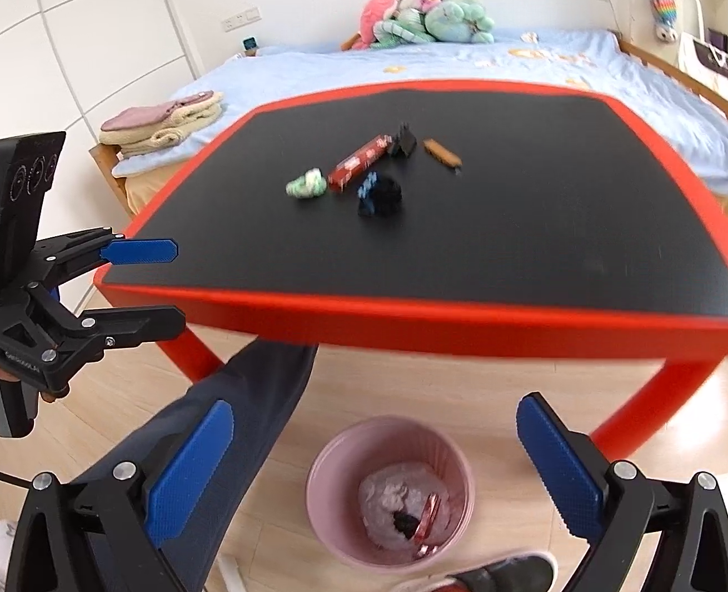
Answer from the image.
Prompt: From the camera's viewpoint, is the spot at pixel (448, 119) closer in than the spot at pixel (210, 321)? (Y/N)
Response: N.

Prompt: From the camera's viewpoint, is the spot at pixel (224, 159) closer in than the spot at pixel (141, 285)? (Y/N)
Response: N.

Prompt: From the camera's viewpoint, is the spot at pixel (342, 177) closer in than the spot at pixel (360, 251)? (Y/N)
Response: N.

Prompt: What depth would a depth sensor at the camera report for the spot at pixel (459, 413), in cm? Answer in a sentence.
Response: Relative to the camera, the spot at pixel (459, 413) sits at a depth of 62 centimeters.

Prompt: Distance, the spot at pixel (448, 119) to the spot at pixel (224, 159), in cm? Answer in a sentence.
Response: From the spot at pixel (448, 119) to the spot at pixel (224, 159) it is 32 centimeters.

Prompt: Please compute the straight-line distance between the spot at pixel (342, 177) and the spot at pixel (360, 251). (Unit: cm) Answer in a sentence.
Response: Taking depth into account, the spot at pixel (342, 177) and the spot at pixel (360, 251) are 10 centimeters apart.

